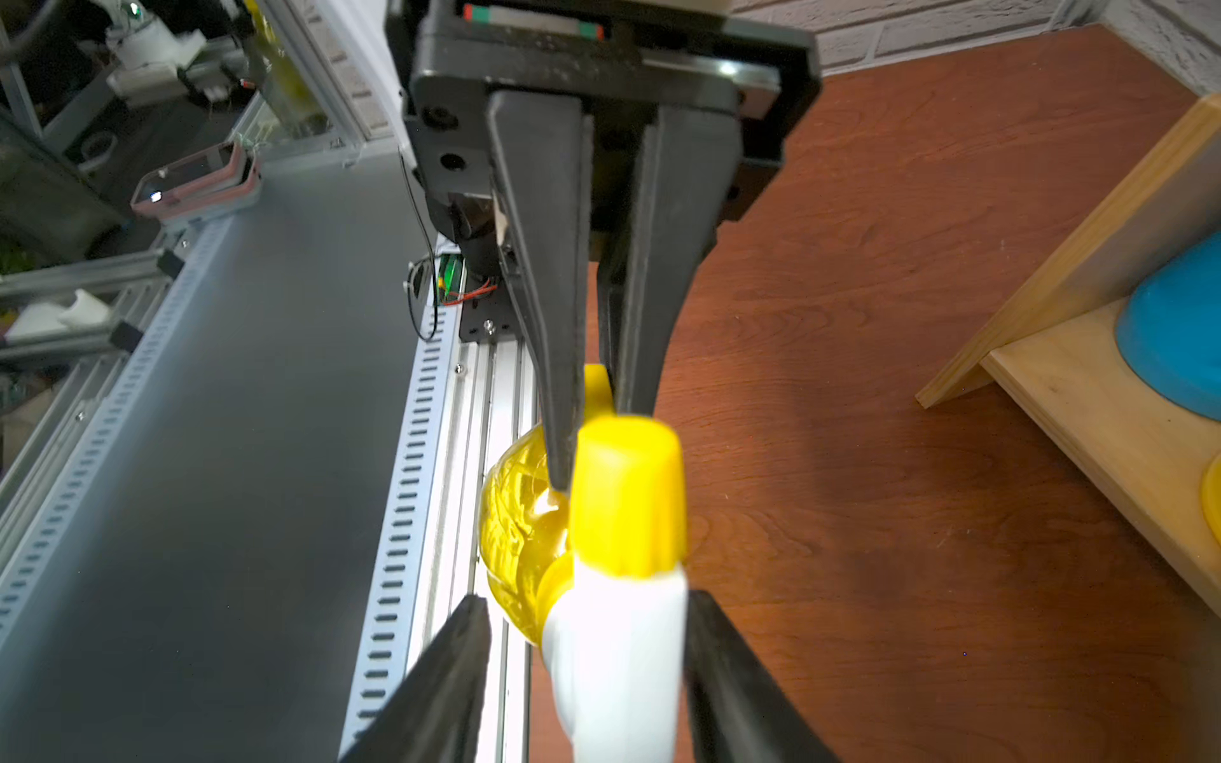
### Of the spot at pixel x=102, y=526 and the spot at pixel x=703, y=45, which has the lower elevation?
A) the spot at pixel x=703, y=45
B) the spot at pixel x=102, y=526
B) the spot at pixel x=102, y=526

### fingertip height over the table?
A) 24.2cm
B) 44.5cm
A) 24.2cm

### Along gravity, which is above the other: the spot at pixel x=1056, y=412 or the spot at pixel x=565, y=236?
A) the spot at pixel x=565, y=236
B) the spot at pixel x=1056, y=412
A) the spot at pixel x=565, y=236

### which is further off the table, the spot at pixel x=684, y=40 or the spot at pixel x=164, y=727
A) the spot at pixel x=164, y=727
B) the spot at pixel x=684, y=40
B) the spot at pixel x=684, y=40

